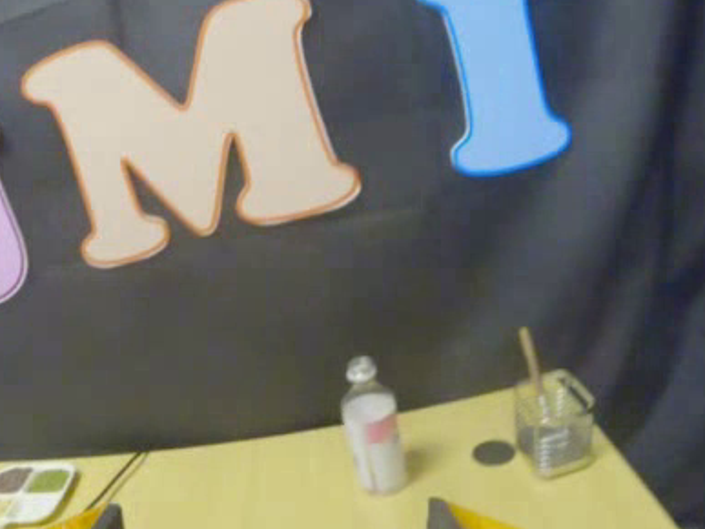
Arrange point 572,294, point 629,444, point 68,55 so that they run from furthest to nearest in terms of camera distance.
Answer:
1. point 629,444
2. point 572,294
3. point 68,55

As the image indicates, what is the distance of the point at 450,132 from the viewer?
2.466ft

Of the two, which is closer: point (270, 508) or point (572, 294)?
point (270, 508)

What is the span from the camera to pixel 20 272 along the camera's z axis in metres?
0.701

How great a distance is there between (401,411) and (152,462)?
385 mm

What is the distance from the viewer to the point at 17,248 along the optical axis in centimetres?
69.1

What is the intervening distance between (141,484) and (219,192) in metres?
0.475

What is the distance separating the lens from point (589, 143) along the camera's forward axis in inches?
30.13

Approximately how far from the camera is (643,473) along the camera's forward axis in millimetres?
932

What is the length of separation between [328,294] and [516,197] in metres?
0.301

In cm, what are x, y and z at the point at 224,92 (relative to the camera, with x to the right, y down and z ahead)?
(-15.6, -24.8, 69.7)

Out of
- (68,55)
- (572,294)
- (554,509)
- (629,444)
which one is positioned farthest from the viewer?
(629,444)

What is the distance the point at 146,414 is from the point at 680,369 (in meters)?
0.883

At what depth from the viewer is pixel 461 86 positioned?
28.85 inches

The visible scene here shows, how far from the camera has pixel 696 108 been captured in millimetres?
761

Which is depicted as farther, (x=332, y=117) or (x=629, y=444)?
(x=629, y=444)

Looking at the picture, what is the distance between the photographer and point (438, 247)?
31.18 inches

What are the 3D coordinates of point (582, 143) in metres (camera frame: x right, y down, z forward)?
(0.327, -0.190, 0.767)

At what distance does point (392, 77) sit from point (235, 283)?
370 millimetres

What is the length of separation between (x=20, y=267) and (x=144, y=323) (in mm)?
195

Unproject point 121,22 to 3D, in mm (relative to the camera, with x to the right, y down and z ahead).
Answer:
(-288, -358, 655)

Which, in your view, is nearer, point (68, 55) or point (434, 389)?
point (68, 55)

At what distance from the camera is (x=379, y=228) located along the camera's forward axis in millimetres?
774
